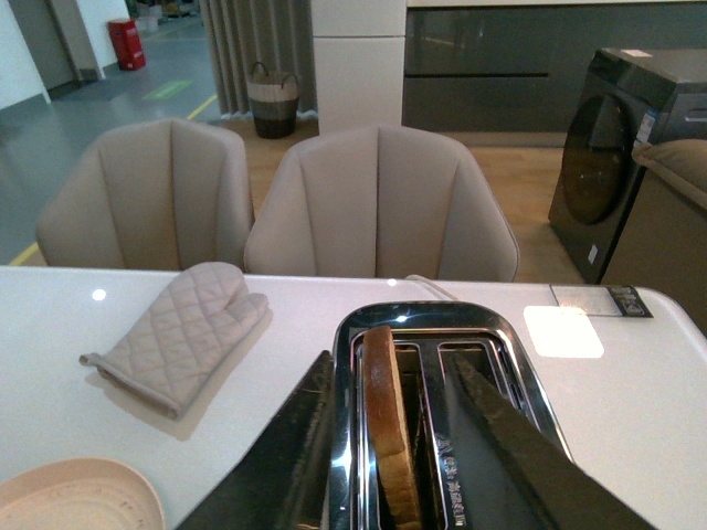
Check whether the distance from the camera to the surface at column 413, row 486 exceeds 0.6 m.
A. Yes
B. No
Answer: B.
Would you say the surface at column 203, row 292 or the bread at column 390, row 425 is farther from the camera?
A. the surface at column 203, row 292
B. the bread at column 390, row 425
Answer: A.
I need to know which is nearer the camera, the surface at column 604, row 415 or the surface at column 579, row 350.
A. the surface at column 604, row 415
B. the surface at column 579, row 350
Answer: A.
